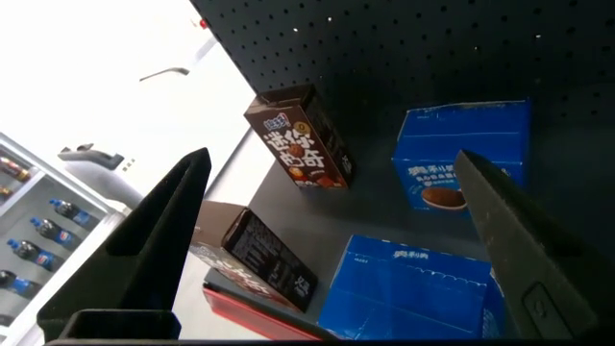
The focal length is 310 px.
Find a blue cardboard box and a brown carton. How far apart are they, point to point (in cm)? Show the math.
Blue cardboard box: at (410, 292), depth ≈ 21.7 cm
Brown carton: at (286, 118), depth ≈ 36.8 cm
Offset across the image ≈ 17.8 cm
Depth offset = 36.8 - 21.7 = 15.1 cm
Distance = sqrt(offset across the image^2 + depth offset^2) = sqrt(17.8^2 + 15.1^2) = 23.3 cm
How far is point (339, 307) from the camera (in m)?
0.238
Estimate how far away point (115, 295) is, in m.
0.068
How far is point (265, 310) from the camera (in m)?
0.374
